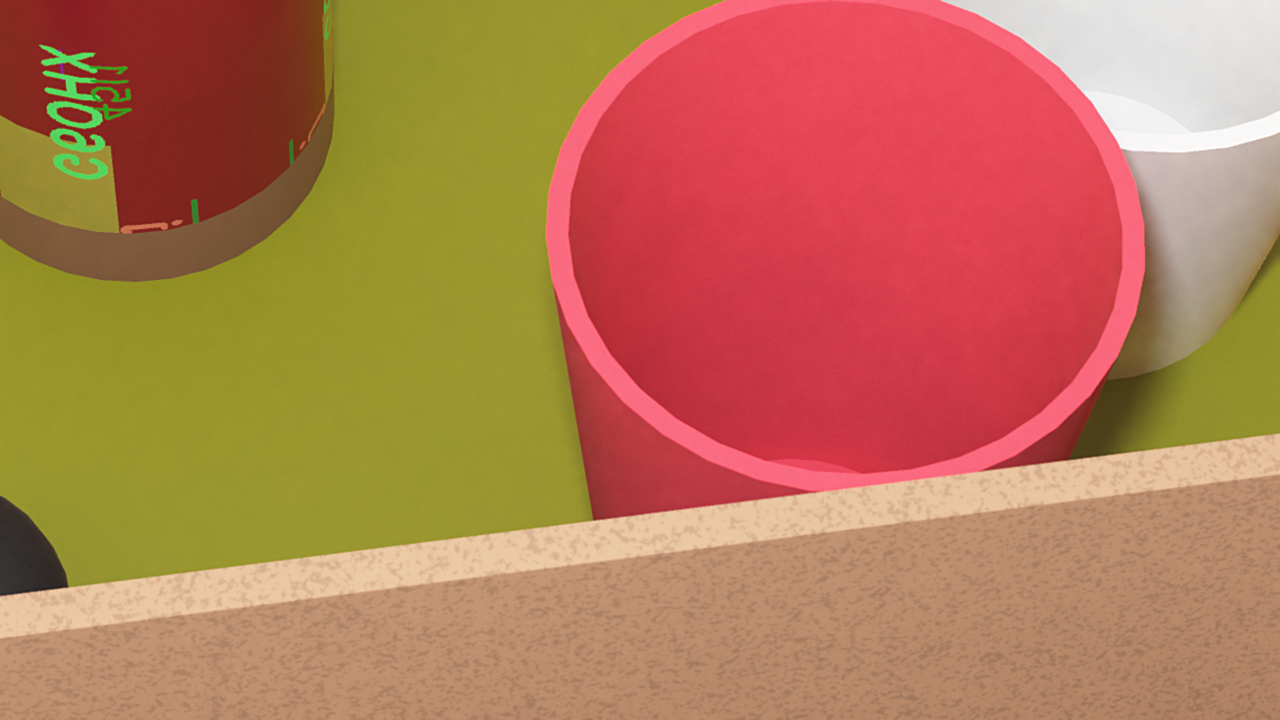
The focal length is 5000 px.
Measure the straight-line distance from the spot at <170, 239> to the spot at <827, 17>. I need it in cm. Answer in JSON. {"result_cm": 14.1}
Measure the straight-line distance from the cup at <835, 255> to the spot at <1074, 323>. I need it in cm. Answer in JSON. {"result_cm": 5.1}
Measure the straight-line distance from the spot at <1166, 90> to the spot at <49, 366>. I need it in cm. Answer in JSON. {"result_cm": 18.8}
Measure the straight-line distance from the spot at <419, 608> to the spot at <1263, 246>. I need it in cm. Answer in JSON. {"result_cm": 22.6}
